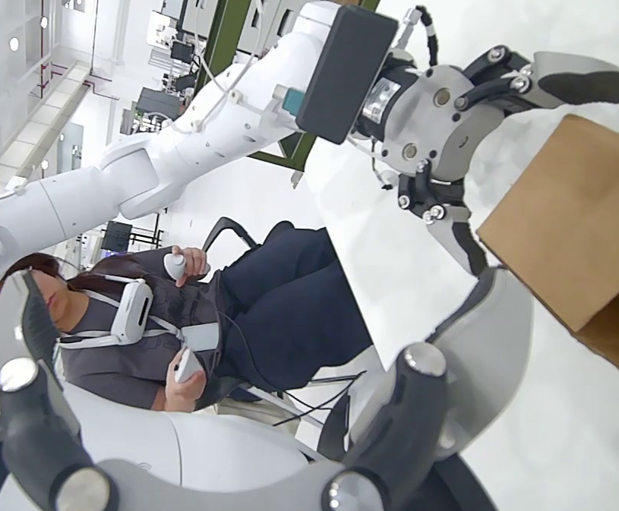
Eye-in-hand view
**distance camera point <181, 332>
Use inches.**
35.8 in

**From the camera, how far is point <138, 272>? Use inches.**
35.6 in

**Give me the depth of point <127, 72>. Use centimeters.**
539.9 cm

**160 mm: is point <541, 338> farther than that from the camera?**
Yes

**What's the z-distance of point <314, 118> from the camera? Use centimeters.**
21.1 cm

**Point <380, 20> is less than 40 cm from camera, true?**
Yes

